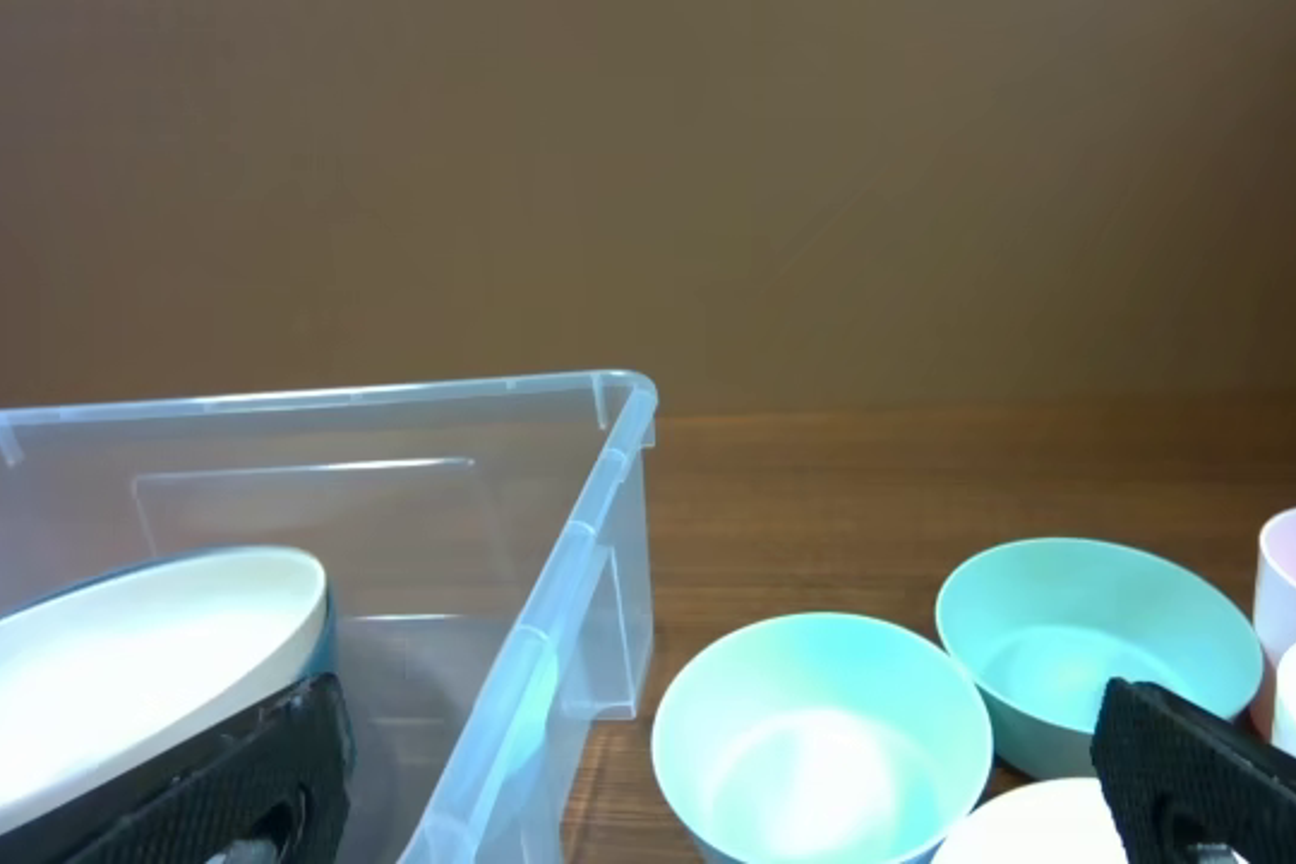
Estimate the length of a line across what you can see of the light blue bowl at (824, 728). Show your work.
Real size ≈ 11.8 cm
Opposite edges: (654, 738), (990, 738)
Apparent size = 990 - 654 = 336 px
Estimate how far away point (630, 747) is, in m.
0.330
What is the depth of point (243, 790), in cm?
7.3
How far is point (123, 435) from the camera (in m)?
0.387
